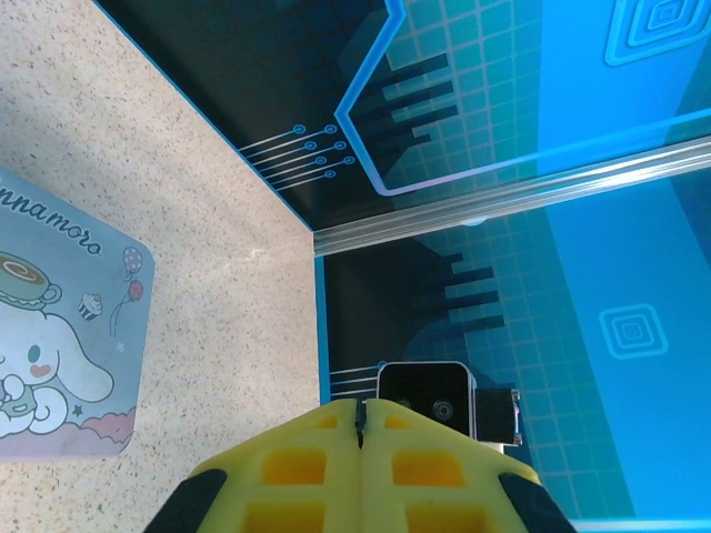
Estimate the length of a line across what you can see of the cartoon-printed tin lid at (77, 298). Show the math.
True span ~ 12.9 cm
Opposite edges: (77, 210), (77, 456)
Apparent span = 456 - 210 = 246 px
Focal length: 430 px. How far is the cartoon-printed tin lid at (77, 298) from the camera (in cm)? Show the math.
Depth = focal length * true span / apparent span = 430 * 12.9 / 246 = 22.5 cm
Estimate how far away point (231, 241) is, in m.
0.53
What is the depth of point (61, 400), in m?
0.21
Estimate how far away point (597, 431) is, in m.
0.59
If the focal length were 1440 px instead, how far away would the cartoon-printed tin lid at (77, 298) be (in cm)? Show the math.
Depth = focal length * true span / apparent span = 1440 * 12.9 / 246 = 75.5 cm
